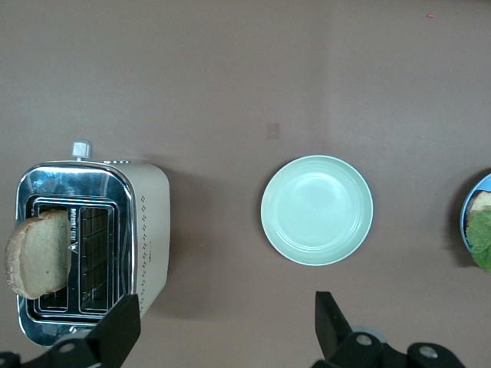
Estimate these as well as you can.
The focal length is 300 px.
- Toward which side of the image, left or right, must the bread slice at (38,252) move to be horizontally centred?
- Right
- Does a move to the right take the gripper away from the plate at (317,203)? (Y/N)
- N
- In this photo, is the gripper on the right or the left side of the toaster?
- Right
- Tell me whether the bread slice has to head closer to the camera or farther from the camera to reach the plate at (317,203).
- Farther
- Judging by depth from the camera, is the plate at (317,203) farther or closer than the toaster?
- Farther
